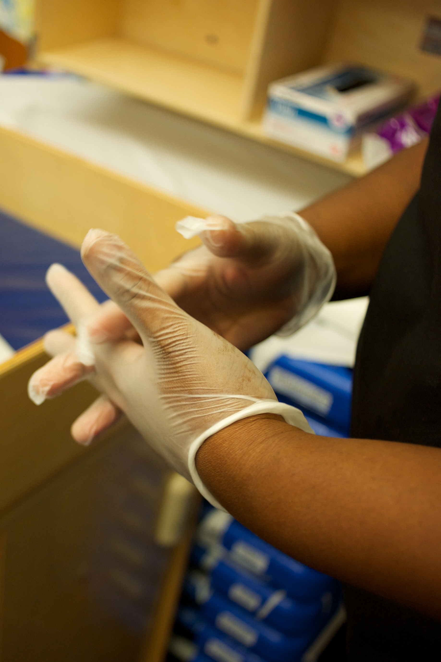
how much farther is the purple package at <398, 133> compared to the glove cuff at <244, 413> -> Approximately 17.9 in.
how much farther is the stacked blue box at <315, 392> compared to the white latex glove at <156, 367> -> Approximately 13.5 in.
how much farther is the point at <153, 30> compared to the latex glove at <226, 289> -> Approximately 25.4 in.
